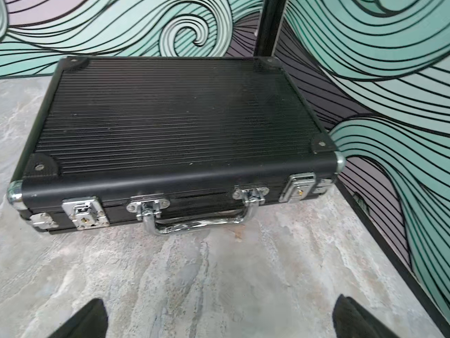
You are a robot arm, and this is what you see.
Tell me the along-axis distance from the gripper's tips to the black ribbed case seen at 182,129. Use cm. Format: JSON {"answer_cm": 17.3}
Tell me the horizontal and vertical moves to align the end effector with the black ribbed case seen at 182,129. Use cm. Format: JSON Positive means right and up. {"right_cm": -3.3, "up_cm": 2.3}
